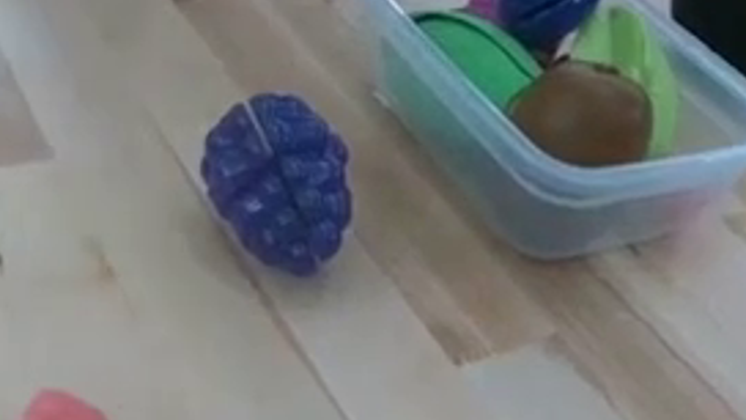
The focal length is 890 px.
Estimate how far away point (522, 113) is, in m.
0.311
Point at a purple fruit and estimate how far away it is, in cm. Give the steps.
Position in the image: (272, 149)
Edge pixels: (222, 122), (342, 242)
Size in pixels = √((342 - 222)² + (242 - 122)²) = 170 px
Real size ≈ 5.7 cm
Depth = focal length · real size / size in pixels = 890 · 5.7 / 170 = 29.8 cm
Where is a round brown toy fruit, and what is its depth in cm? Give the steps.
Position in the image: (585, 111)
Edge pixels: (517, 97), (650, 130)
Size in pixels = √((650 - 517)² + (130 - 97)²) = 137 px
Real size ≈ 4.6 cm
Depth = focal length · real size / size in pixels = 890 · 4.6 / 137 = 29.9 cm
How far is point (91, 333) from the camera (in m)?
0.279
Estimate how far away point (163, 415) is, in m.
0.262
